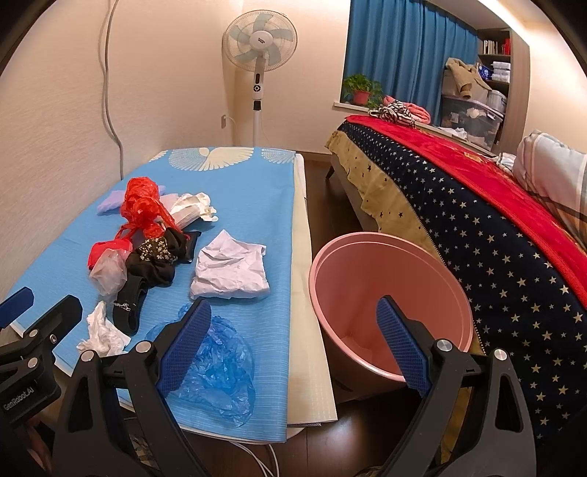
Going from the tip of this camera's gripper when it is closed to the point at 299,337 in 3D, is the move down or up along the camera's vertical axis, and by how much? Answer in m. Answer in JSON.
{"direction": "down", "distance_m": 0.051}

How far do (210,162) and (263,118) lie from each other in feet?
3.73

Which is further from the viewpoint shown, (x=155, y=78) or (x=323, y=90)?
(x=323, y=90)

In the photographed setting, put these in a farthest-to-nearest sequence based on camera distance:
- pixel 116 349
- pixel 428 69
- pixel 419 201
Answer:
pixel 428 69 → pixel 419 201 → pixel 116 349

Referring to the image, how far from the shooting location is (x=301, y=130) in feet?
5.10

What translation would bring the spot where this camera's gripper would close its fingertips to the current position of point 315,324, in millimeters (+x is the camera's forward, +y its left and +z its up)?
(80, -20, -45)

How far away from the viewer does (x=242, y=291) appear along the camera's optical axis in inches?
8.16

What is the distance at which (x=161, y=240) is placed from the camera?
8.93 inches

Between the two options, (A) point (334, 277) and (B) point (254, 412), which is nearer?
(B) point (254, 412)

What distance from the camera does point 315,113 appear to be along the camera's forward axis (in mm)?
1480

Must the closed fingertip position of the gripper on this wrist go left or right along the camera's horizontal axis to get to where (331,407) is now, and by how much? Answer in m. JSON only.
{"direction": "right", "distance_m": 0.029}

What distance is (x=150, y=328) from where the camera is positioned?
179mm

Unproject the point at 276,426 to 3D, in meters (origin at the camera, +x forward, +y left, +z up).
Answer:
(0.117, 0.011, -0.129)

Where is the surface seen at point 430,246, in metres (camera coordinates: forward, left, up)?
(0.361, -0.254, -0.009)

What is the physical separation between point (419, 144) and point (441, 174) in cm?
20.3

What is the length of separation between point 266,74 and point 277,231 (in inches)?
59.52

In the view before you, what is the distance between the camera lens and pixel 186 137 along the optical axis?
0.82m

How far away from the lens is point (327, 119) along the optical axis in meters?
1.52

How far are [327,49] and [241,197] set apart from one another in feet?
5.03

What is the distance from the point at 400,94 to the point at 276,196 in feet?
7.59

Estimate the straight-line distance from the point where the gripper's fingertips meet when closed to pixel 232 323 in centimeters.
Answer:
10.1

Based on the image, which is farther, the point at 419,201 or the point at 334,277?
the point at 419,201

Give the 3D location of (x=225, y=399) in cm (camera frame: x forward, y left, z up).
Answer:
(12.2, 4.6, -10.8)

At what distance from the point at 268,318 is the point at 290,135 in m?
1.63

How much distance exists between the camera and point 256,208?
372 mm

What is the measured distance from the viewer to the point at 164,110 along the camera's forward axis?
0.59 meters

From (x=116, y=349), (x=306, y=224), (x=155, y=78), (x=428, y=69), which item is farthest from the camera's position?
(x=428, y=69)
